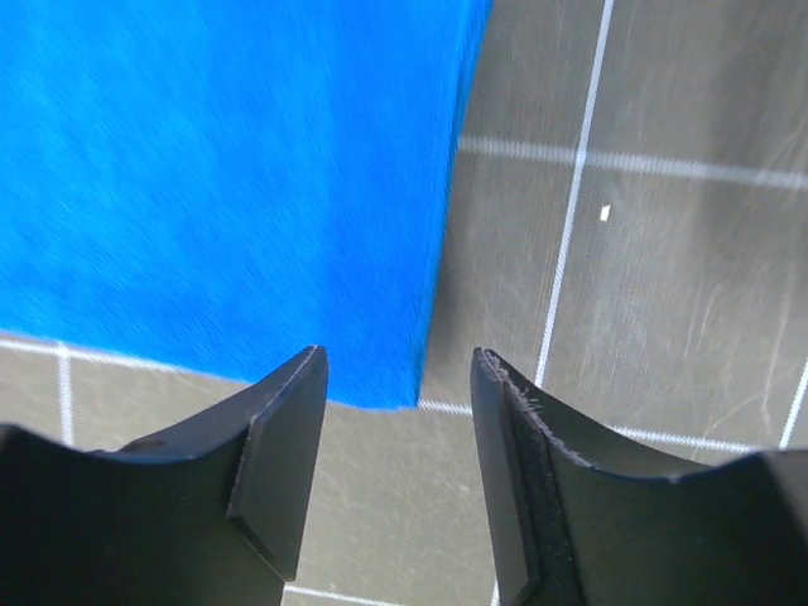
Compared with the jaws, the blue cloth seen at <225, 171> is off to the left.
The blue cloth seen at <225, 171> lies ahead of the gripper tips, along the gripper axis, by 0.074 meters.
